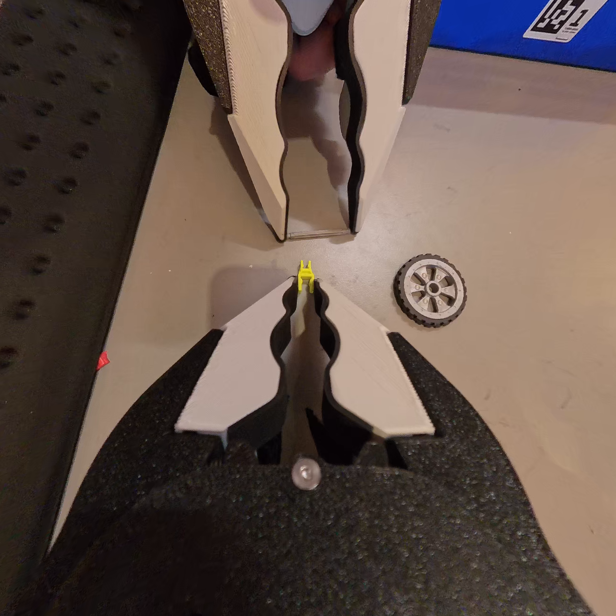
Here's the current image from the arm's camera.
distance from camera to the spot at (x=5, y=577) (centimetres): 10.2
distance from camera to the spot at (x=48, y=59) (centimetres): 14.6
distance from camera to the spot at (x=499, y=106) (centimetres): 20.7
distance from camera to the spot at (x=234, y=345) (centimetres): 8.8
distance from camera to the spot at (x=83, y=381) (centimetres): 12.5
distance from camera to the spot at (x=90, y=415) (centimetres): 12.9
